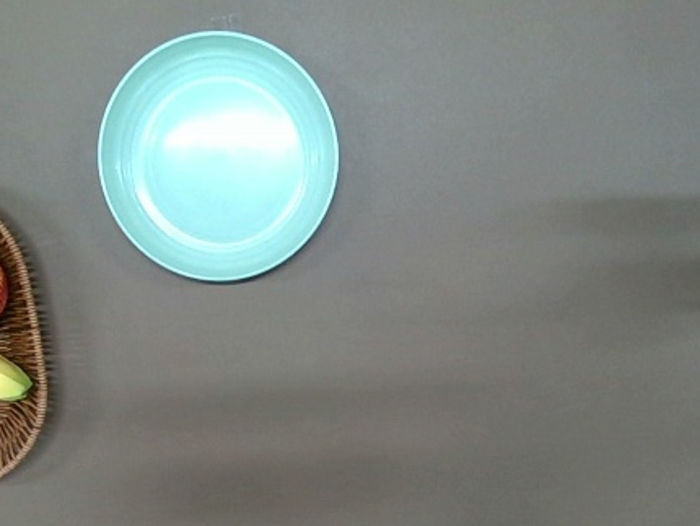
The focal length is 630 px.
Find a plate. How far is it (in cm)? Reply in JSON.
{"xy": [217, 135], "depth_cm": 53.0}
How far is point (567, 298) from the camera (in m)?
0.56
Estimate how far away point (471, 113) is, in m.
0.53
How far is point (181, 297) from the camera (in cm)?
56.3
